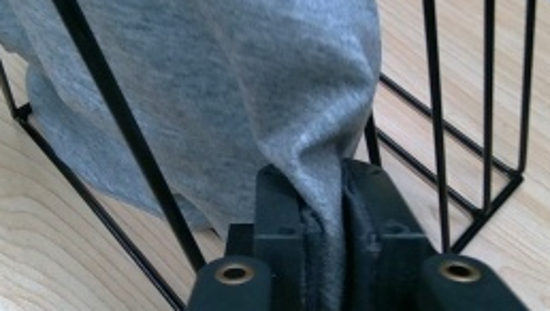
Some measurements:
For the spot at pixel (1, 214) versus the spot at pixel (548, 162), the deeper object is the spot at pixel (548, 162).
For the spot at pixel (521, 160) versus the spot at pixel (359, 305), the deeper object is the spot at pixel (521, 160).
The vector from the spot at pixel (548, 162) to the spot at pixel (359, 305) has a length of 7.6 inches.
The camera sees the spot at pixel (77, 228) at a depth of 7.8 inches.
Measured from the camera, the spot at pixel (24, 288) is 7.2 inches away.
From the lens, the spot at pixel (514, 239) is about 8.2 inches away.
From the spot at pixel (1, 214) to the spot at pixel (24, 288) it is 1.5 inches.
